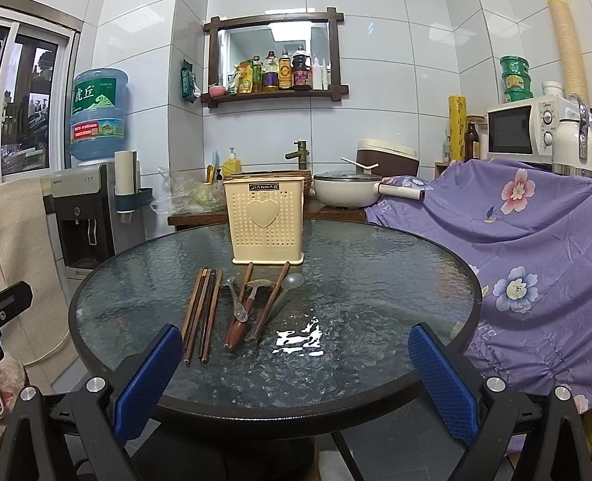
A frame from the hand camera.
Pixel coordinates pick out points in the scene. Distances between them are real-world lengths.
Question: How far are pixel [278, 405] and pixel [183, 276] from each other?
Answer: about 339 mm

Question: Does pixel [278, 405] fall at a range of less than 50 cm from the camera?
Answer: yes

